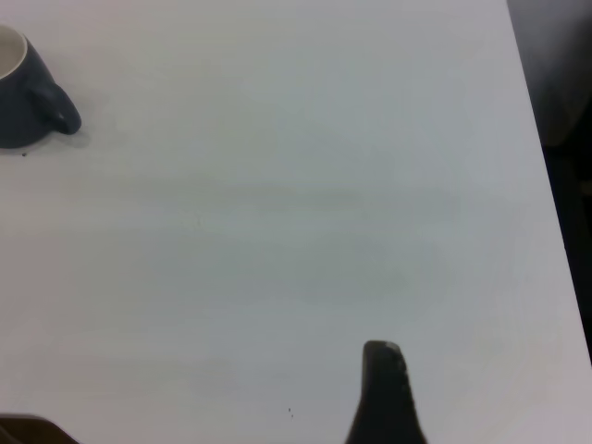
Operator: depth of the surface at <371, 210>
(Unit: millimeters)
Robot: 542 mm
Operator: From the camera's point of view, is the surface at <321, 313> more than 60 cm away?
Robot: No
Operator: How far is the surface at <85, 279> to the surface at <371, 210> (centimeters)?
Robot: 26.9 cm
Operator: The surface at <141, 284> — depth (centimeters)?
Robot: 49.6 cm
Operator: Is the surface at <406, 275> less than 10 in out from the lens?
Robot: No
